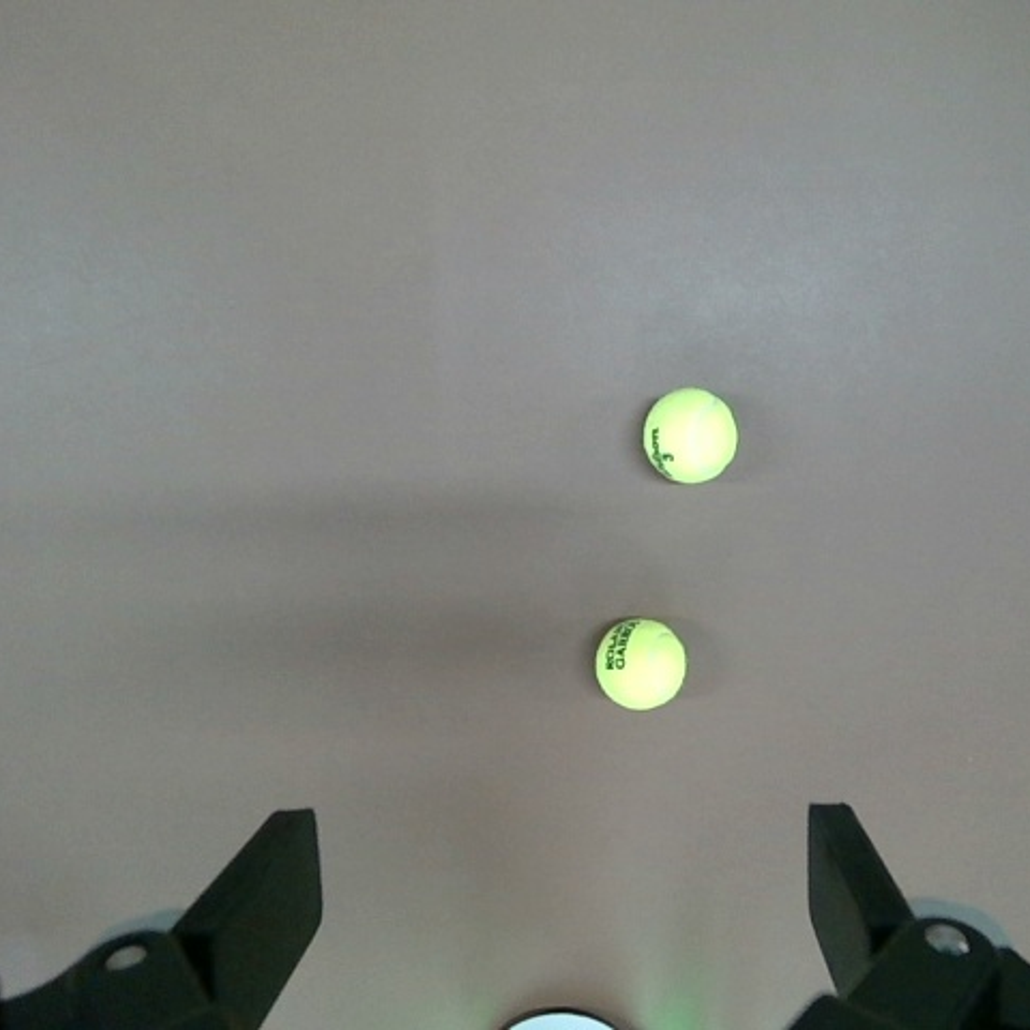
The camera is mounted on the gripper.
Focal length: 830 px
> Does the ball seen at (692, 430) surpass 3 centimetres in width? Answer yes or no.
yes
